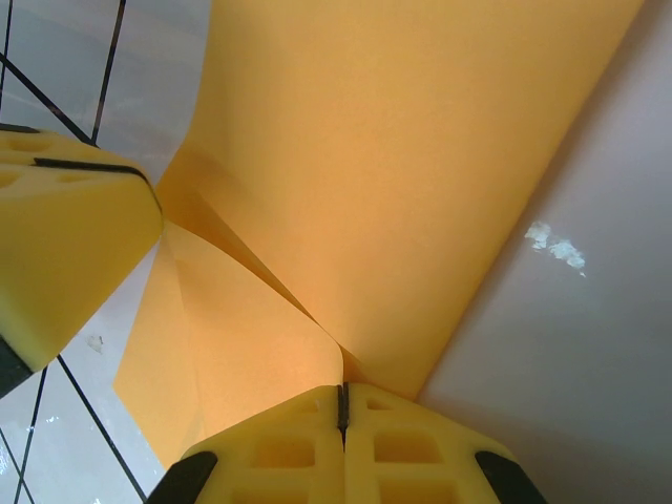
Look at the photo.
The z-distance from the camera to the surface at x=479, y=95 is 0.074 metres.
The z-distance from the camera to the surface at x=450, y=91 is 0.077 metres.
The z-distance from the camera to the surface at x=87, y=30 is 0.154 metres.
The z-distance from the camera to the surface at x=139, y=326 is 0.147 metres.
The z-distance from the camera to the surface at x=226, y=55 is 0.111 metres.
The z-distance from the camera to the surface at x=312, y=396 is 0.083 metres.
